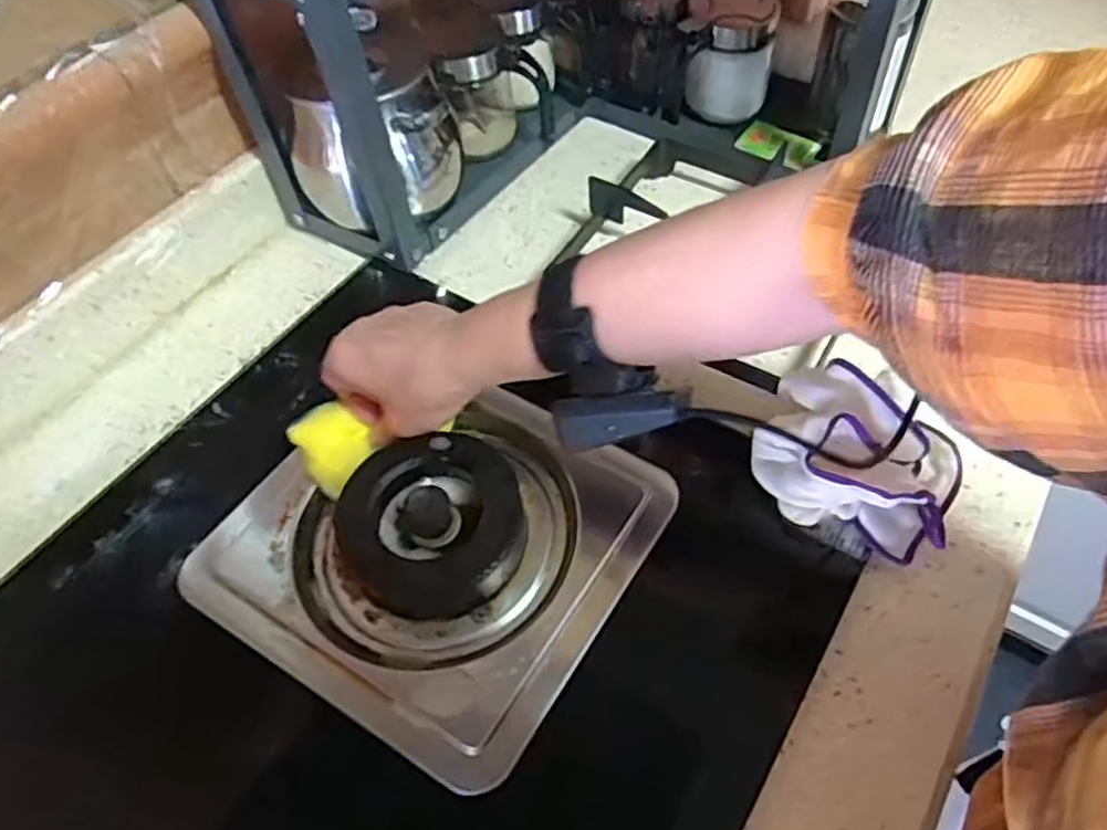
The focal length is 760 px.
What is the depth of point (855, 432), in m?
0.422
